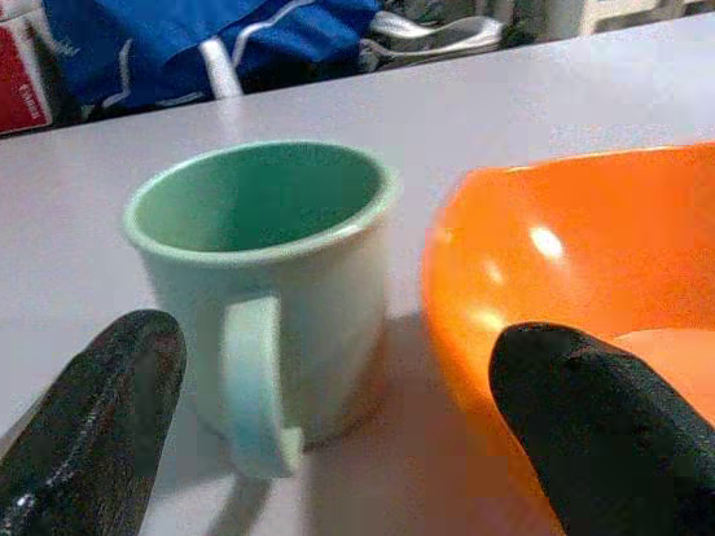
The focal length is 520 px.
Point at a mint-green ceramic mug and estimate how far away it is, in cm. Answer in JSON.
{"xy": [262, 293], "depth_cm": 14.1}
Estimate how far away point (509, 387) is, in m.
0.098
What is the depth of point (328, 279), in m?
0.147
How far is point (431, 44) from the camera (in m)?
0.651
